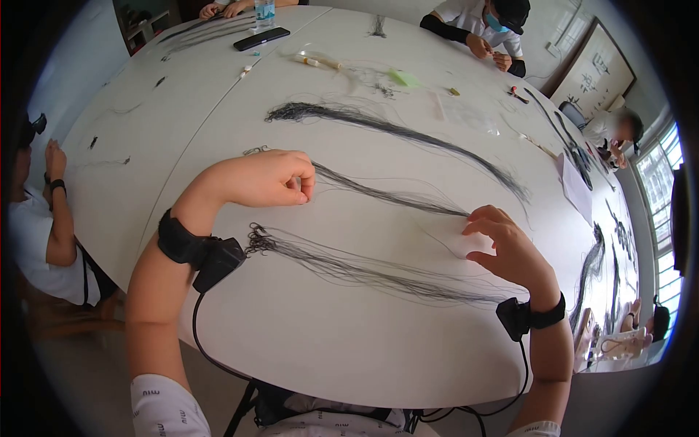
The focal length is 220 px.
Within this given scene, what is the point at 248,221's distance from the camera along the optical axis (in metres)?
0.275

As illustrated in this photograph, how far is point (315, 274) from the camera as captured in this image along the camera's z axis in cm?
26.2

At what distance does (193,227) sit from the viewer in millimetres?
167

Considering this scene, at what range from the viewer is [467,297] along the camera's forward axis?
0.884ft

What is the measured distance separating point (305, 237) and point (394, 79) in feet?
1.265

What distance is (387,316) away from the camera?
10.06 inches

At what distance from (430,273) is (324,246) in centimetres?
14.5

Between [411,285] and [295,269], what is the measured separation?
147mm

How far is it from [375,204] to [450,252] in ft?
0.421

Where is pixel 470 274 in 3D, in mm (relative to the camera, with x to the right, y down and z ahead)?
(177, 80, 283)

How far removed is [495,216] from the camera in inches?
9.80

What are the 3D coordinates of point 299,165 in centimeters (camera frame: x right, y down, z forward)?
(-5.3, -5.8, 22.9)

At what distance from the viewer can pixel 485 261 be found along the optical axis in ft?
0.838

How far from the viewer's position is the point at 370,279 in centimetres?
26.8

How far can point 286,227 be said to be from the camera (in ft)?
0.910

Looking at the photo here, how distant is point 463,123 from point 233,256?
458 millimetres

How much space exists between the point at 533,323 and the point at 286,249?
0.351m

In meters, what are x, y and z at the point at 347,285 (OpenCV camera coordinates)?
(-0.002, 0.080, 0.262)
